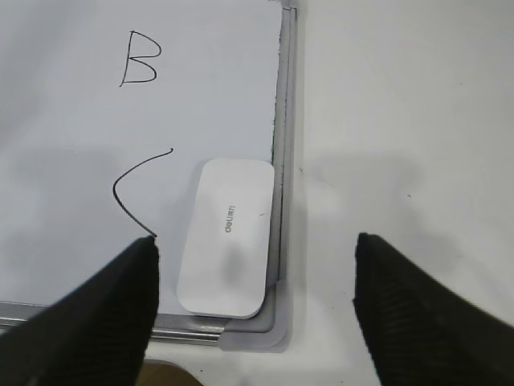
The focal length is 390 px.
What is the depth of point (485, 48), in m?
0.454
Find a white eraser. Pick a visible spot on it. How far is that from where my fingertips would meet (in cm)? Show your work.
Where the fingertips would meet: pixel (255, 261), depth ≈ 12.1 cm
White eraser: pixel (227, 236), depth ≈ 28.4 cm
Forward = object depth - fingertip depth = 28.4 - 12.1 = 16.3 cm
Right of the fingertips ≈ -2.1 cm
Down from the fingertips ≈ 1.7 cm
Straight-line distance = √(forward² + right² + down²) = √(16.3² + (-2.1)² + 1.7²) = 16.5 cm
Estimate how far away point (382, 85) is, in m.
0.425
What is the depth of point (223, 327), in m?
0.272
